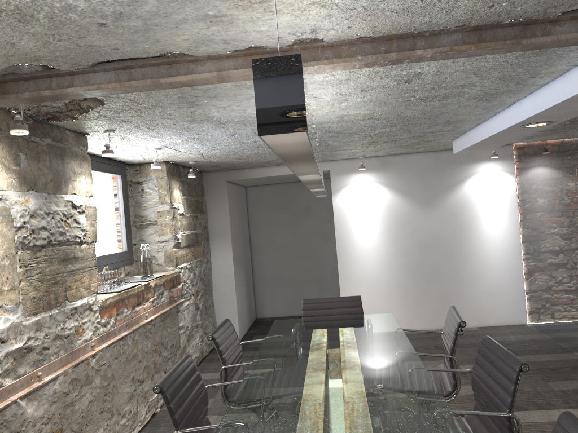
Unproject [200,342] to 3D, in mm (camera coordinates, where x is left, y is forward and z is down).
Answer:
(963, 5420, 1366)

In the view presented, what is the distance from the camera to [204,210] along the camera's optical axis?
6.12m

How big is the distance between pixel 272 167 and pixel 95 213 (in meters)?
3.16

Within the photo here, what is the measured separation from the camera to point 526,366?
2.03 metres

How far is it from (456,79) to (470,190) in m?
3.64

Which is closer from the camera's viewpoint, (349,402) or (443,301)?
(349,402)

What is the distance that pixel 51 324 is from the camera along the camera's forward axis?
8.82ft

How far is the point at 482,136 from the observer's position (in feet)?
13.7

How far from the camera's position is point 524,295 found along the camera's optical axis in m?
5.94

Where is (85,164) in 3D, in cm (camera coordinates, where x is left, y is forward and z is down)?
(131, 323, -34)

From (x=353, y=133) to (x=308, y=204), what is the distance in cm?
339

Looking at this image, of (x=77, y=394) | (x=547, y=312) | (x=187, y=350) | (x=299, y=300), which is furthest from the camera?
(x=299, y=300)

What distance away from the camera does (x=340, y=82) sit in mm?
2484

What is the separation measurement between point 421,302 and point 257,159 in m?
2.64

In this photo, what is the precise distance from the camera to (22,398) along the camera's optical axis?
7.96 ft

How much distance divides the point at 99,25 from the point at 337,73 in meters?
1.10

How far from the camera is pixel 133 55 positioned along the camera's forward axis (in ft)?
6.08

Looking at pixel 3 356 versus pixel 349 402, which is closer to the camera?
pixel 349 402

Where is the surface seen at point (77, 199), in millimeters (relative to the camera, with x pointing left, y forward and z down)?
(1303, 3085, -103)

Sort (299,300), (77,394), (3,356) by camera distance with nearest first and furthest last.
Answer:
1. (3,356)
2. (77,394)
3. (299,300)

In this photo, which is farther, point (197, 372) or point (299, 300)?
point (299, 300)

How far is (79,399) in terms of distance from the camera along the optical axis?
9.48 ft

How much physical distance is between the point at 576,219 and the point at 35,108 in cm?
441
